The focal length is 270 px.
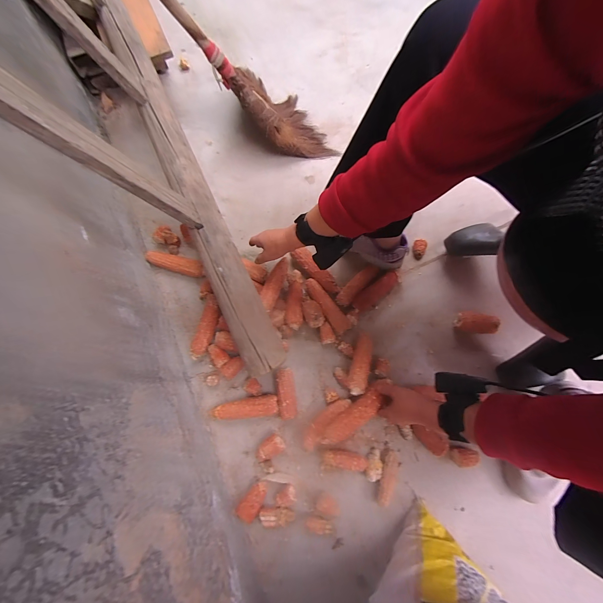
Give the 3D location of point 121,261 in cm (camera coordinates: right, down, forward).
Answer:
(-35.5, -8.0, 53.6)

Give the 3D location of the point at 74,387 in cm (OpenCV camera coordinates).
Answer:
(-25.3, 9.6, 30.3)

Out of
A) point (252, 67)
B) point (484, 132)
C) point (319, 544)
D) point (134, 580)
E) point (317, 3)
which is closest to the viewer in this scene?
point (484, 132)

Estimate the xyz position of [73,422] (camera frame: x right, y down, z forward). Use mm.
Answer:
(-236, 126, 282)

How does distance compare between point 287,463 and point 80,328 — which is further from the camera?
point 287,463

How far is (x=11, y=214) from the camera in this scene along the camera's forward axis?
12.78 inches

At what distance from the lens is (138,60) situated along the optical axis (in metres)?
0.56

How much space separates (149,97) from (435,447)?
87.3 centimetres

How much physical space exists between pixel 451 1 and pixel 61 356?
559 millimetres

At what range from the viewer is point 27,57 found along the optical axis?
0.53 metres

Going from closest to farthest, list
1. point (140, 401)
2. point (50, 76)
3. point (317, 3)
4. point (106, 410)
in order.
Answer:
point (106, 410) → point (140, 401) → point (50, 76) → point (317, 3)

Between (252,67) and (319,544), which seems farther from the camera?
(252,67)

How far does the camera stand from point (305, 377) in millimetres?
575

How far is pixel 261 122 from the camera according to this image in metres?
0.66

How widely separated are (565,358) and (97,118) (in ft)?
3.68

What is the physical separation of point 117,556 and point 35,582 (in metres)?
0.08

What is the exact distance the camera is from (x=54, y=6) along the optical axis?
383 mm

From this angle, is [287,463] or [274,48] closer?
[287,463]

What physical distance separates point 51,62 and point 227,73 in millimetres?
404

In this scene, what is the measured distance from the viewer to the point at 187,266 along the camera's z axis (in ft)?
2.02

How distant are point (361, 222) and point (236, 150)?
1.822ft

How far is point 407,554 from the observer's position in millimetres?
440

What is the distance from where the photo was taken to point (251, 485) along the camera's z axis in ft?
1.71
